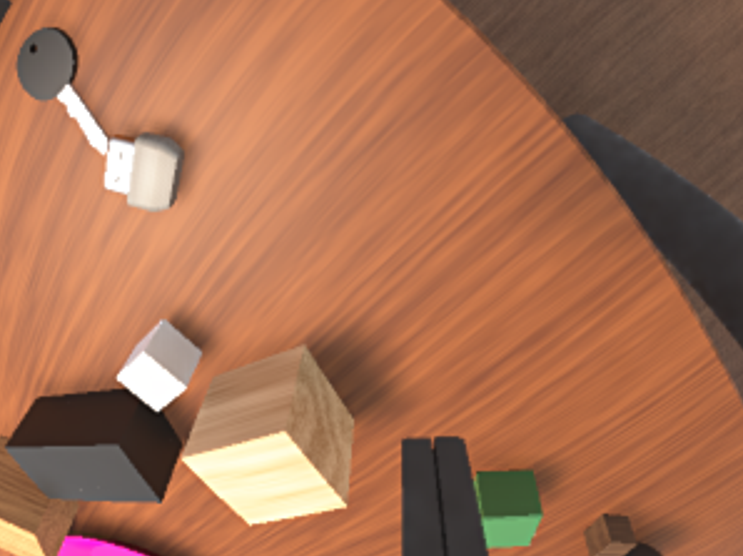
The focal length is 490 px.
The horizontal offset in the image from the tool tip to the block at (95,447) is 14.6cm to the left.
Compared with the fingertips, pixel (392,340) sits off to the side by 0.8cm to the left.
To be in line with the cube at (273,440), the fingertips should slide 5.2cm to the left.
